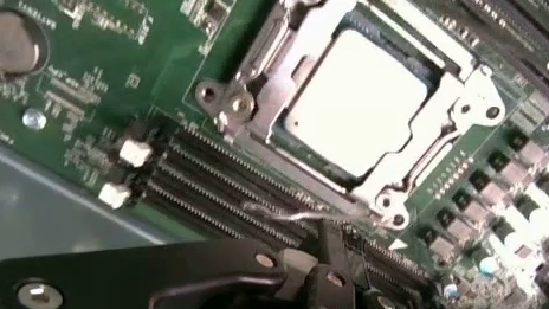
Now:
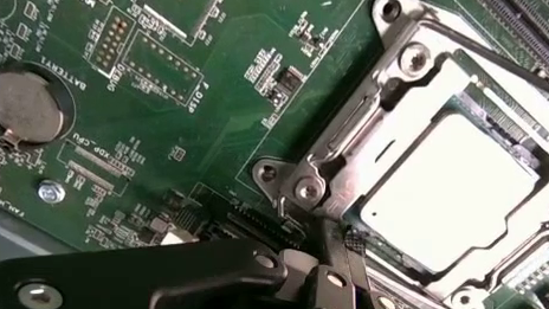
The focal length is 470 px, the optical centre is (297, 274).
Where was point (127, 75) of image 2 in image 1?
[87, 13]
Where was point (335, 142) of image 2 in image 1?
[257, 61]
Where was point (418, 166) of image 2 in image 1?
[326, 78]
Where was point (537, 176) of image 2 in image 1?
[430, 84]
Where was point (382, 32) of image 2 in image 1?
out of view
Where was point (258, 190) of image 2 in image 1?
[201, 110]
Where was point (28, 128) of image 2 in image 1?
[11, 60]
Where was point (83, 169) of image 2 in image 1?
[58, 98]
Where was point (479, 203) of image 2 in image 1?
[383, 109]
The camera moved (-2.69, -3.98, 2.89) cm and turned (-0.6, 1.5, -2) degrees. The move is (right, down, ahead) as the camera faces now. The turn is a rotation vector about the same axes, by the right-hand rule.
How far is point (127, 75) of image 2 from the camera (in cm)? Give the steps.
Match in image 1: (87, 13)
Lens distortion: small
Without the rotation = (87, 13) rotated by (0.6, -1.5, 2) degrees = (80, -4)
Parallax in y = -4 - 75 = -79 px
Pixels from centre = -4 - 274 = -278 px
Depth = (focal length · move down - pixels from centre · move ahead) / parallax = (470 · (-3.98) - (-278) · 2.89) / (-79) = (-1870.6 - (-803.42)) / (-79) = -1067.18 / (-79) = 13.5 cm
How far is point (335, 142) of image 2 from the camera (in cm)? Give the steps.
Match in image 1: (257, 61)
Lens distortion: small
Without the rotation = (257, 61) rotated by (0.6, -1.5, 2) degrees = (252, 53)
Parallax in y = 53 - 142 = -89 px
Pixels from centre = 53 - 274 = -221 px
Depth = (focal length · move down - pixels from centre · move ahead) / parallax = (470 · (-3.98) - (-221) · 2.89) / (-89) = (-1870.6 - (-638.69)) / (-89) = -1231.91 / (-89) = 13.8 cm
